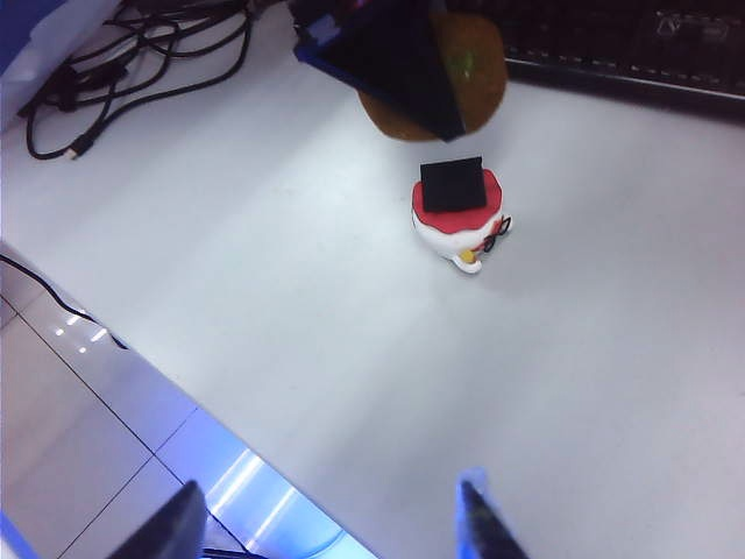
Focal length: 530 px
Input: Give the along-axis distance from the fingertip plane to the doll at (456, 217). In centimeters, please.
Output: 20.9 centimeters
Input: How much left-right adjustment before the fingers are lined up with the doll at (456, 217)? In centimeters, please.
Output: right: 4.8 centimeters
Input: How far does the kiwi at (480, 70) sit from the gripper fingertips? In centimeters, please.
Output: 20.0 centimeters
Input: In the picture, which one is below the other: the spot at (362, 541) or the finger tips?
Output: the spot at (362, 541)
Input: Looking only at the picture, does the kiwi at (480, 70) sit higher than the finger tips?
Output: yes
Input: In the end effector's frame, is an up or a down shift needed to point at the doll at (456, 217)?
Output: down
